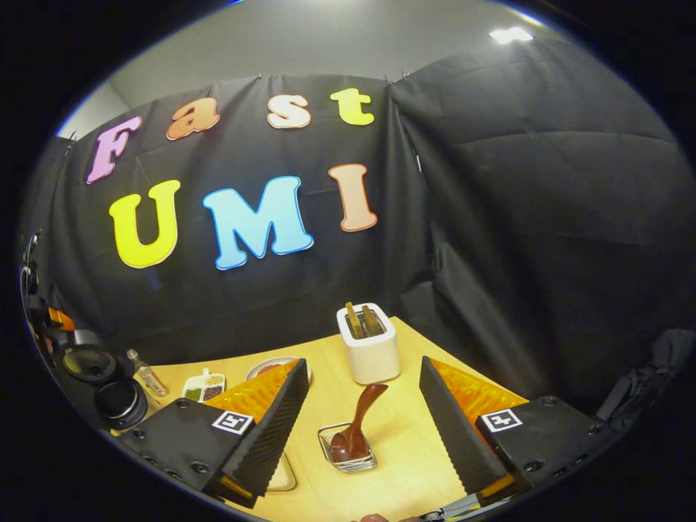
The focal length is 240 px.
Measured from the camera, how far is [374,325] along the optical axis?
0.512 meters

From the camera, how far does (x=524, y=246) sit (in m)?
0.631

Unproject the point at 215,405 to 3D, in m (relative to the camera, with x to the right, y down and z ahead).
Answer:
(-0.062, 0.073, 0.073)

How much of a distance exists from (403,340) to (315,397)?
0.344m

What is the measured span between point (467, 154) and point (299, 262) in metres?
0.833

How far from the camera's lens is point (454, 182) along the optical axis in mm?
866

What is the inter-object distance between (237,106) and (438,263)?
3.977 ft

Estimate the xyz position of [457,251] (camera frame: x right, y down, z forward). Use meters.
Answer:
(0.476, -0.047, 0.937)

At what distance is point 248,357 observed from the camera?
0.714 metres

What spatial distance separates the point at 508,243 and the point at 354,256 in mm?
612

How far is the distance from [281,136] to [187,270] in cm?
69.1

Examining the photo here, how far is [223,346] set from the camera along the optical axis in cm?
75.4

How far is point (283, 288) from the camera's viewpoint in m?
0.846

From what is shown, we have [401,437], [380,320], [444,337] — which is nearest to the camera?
[401,437]

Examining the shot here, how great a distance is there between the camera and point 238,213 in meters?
0.765

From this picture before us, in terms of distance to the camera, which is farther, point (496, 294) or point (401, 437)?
point (496, 294)

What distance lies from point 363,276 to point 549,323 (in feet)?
2.555

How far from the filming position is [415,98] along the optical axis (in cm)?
91.0

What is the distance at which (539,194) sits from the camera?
538 mm

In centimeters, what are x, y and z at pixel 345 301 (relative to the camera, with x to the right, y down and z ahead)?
(-1.1, 19.2, 95.5)

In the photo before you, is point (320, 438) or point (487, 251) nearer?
point (320, 438)

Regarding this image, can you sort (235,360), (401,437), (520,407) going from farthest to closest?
1. (235,360)
2. (401,437)
3. (520,407)

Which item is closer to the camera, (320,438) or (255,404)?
(255,404)
